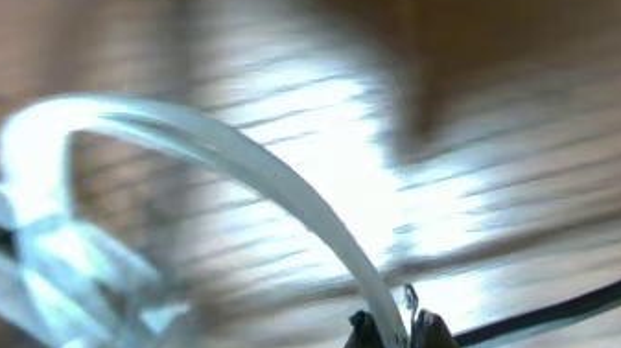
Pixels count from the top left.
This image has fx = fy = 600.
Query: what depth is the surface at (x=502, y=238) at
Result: 0.130 m
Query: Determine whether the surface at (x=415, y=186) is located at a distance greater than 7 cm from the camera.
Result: yes
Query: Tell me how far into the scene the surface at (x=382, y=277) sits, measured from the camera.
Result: 0.141 m
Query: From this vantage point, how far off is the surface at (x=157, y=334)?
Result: 0.162 m
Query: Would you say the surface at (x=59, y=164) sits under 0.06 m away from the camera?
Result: no
